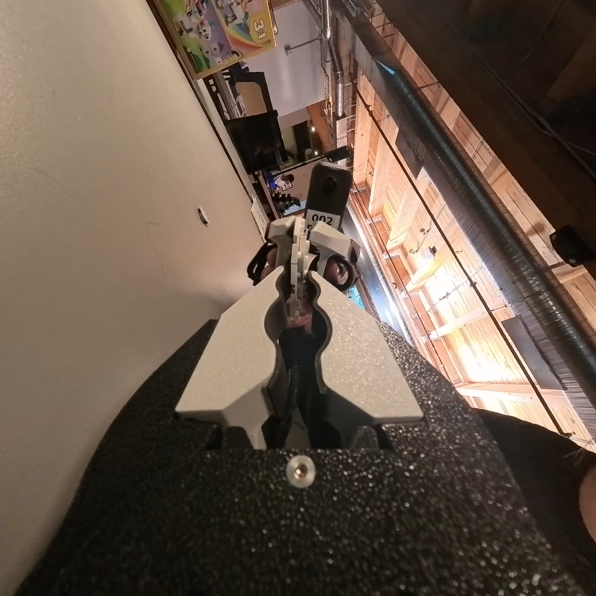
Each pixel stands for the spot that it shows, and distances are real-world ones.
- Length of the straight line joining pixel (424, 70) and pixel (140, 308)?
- 508.1cm
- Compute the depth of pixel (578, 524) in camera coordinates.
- 20.0cm
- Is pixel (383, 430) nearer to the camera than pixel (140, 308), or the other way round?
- pixel (383, 430)
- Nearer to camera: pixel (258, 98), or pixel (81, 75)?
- pixel (81, 75)
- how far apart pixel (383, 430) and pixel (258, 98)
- 296.9cm
